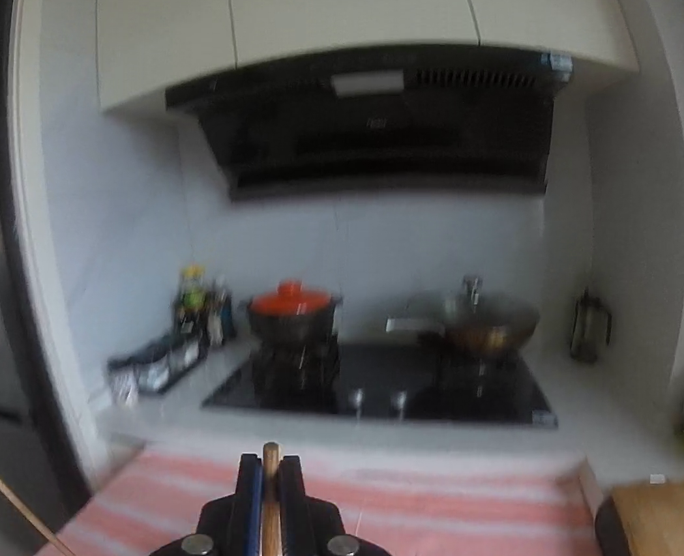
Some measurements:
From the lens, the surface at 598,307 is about 92.0 cm away.
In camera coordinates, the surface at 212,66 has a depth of 75.8 cm.
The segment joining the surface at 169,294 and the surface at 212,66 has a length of 67.4 cm.
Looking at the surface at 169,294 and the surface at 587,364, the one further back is the surface at 169,294.
